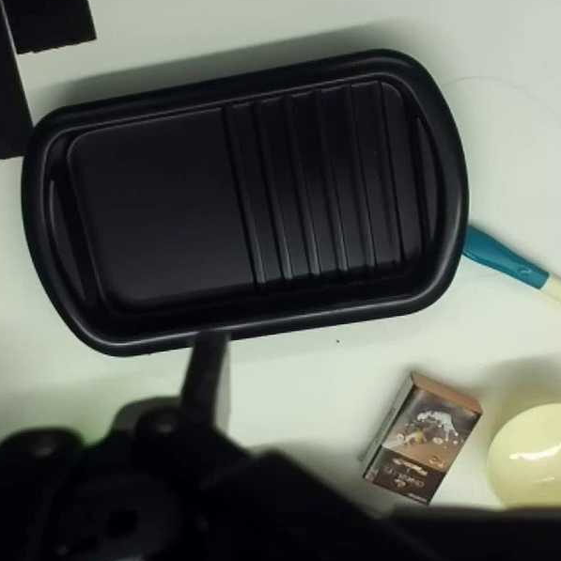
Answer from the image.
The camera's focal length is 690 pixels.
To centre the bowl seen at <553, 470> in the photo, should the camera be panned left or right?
Right.
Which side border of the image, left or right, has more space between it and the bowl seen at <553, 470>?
Left.
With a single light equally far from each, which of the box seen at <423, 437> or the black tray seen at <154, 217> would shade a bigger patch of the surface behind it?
The black tray.
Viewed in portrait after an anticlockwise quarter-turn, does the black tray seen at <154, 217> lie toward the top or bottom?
Bottom.
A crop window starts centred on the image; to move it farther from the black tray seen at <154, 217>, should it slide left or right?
Right.
